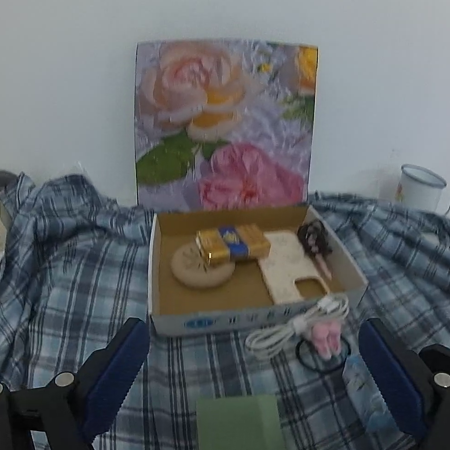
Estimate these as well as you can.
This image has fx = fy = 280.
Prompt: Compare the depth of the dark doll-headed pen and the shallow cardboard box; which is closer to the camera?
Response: shallow cardboard box

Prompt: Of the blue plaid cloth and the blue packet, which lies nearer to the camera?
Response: blue packet

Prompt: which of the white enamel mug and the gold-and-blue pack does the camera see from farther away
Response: white enamel mug

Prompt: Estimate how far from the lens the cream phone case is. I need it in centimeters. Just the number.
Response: 35.1

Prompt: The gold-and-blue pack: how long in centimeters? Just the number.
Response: 8.9

